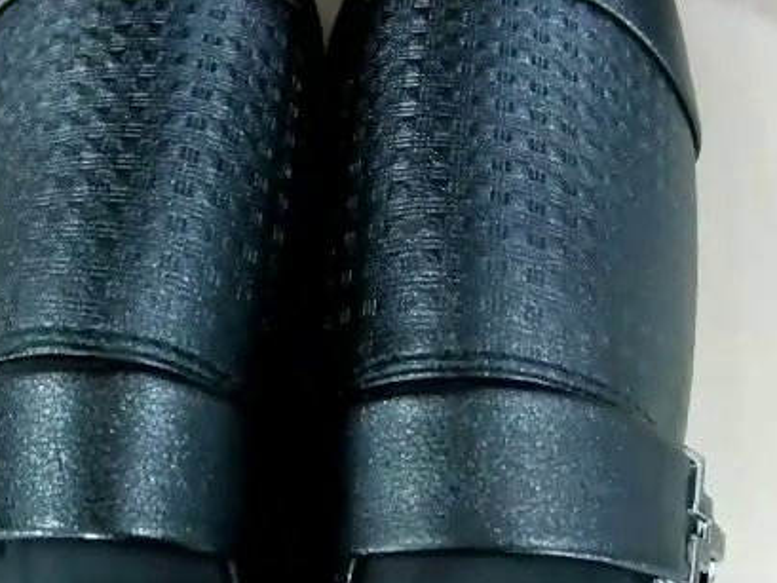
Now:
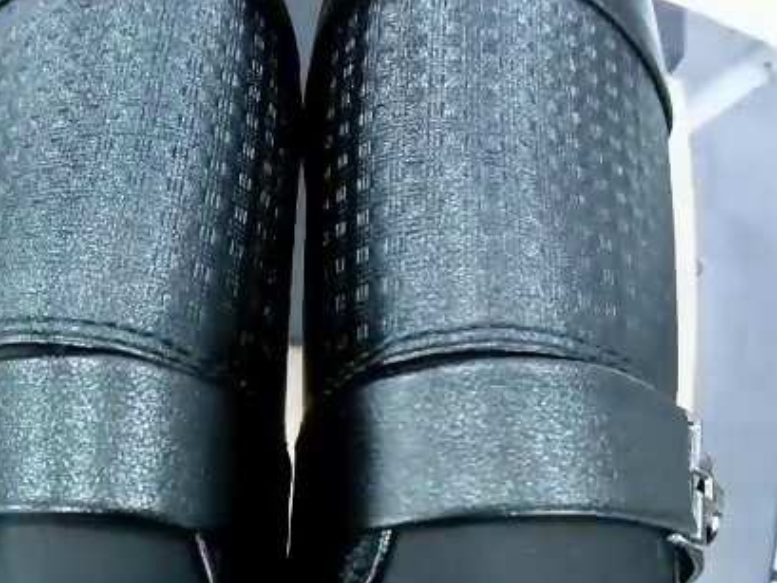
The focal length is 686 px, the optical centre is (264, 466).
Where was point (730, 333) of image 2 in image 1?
out of view
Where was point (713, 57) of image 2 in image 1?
out of view
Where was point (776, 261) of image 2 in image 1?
out of view
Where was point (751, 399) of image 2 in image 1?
out of view
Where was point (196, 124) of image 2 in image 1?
moved
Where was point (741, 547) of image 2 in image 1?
out of view
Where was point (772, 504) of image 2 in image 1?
out of view
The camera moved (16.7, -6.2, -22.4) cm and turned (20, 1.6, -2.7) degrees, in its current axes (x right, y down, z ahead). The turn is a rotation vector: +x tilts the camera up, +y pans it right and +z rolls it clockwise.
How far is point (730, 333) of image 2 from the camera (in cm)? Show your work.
Same point in image 1: out of view, so can't triangulate
Depth ≈ 109.8 cm
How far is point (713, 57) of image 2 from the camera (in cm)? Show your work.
Same point in image 1: out of view, so can't triangulate
Depth ≈ 54.6 cm
